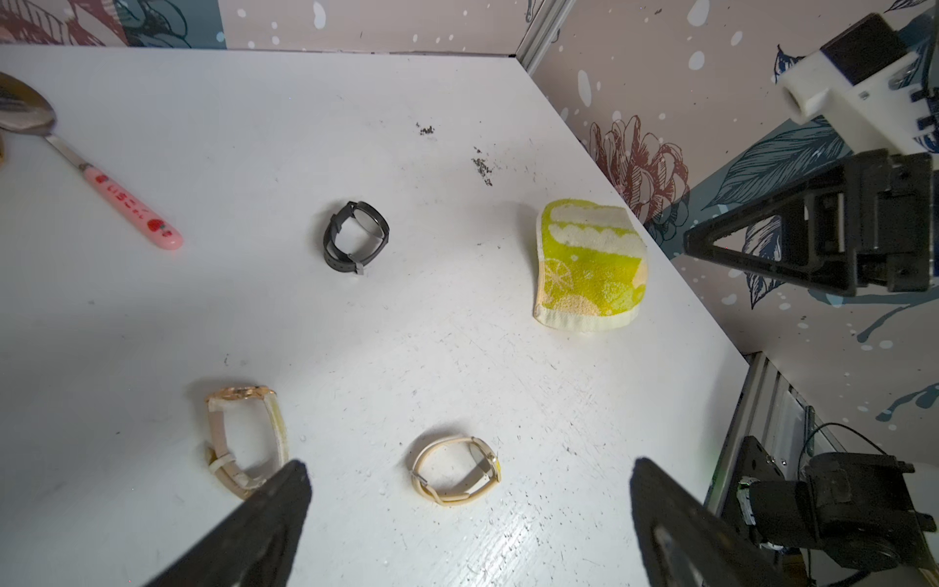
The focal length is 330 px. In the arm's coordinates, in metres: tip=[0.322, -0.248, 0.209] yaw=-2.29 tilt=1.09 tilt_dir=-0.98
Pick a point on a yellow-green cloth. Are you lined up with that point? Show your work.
Yellow-green cloth: at (589, 264)
Spot straight below the gripper: (351, 496)
Offset right in the image ≈ 0.215 m
Offset up in the image ≈ 0.214 m
Image right, in the arm's axes = (cos(yaw), sin(yaw)) = (cos(-2.29), sin(-2.29)) = (-0.659, -0.752)
Image up, in the arm's axes = (-sin(yaw), cos(yaw)) = (0.752, -0.659)
Move = offset right × image right + offset up × image up = 0.215 × (-0.659, -0.752) + 0.214 × (0.752, -0.659) = (0.019, -0.303) m
Target = tip + move = (0.322, -0.248) + (0.019, -0.303) = (0.341, -0.551) m
Length of the move = √(0.019² + (-0.303)²) = 0.304 m
Lined up (within 0.02 m)? 0.304 ≥ 0.02, so no
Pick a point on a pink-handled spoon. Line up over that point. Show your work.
Pink-handled spoon: at (101, 188)
Spot straight below the gripper: (351, 496)
Offset right in the image ≈ -0.218 m
Offset up in the image ≈ 0.185 m
Image right, in the arm's axes = (cos(yaw), sin(yaw)) = (cos(-2.29), sin(-2.29)) = (-0.659, -0.752)
Image up, in the arm's axes = (-sin(yaw), cos(yaw)) = (0.752, -0.659)
Move = offset right × image right + offset up × image up = -0.218 × (-0.659, -0.752) + 0.185 × (0.752, -0.659) = (0.283, 0.042) m
Target = tip + move = (0.322, -0.248) + (0.283, 0.042) = (0.605, -0.206) m
Length of the move = √(0.283² + 0.042²) = 0.286 m
Lined up to begin with (within 0.02 m)? 0.286 ≥ 0.02, so no
